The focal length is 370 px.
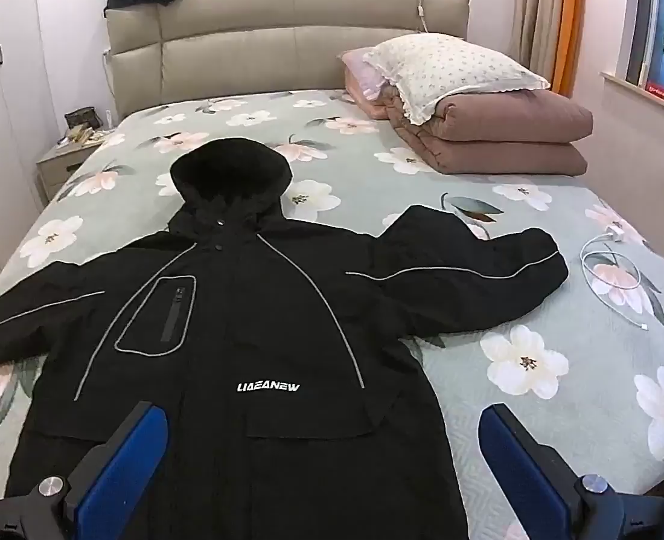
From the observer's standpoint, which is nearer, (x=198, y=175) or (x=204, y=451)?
(x=204, y=451)

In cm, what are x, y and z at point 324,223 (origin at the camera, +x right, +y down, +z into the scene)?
(-1.5, -9.3, 73.4)

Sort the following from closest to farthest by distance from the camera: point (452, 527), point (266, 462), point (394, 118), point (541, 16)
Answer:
1. point (452, 527)
2. point (266, 462)
3. point (394, 118)
4. point (541, 16)

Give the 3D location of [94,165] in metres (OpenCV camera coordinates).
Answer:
(-0.810, -0.377, 1.054)

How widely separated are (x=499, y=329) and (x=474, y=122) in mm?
626

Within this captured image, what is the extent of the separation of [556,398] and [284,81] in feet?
5.72

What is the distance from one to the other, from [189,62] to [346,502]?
6.075 ft

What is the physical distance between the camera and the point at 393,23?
1.60m

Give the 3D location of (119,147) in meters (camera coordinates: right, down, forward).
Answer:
(-0.788, -0.475, 1.174)

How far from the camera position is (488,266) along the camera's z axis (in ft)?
1.95

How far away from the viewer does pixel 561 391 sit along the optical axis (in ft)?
1.42

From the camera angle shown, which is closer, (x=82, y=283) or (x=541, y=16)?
(x=82, y=283)

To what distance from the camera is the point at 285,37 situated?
5.053 feet

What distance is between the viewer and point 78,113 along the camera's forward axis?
161.3cm

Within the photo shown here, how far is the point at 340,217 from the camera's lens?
75.5cm

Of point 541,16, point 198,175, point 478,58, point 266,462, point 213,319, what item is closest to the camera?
point 266,462

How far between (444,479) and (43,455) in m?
0.47

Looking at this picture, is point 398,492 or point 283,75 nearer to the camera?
point 398,492

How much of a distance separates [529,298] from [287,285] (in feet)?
1.30

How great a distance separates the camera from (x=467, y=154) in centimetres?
94.8

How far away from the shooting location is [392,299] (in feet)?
1.69

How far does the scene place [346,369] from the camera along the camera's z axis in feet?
1.45

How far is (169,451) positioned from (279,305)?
256mm
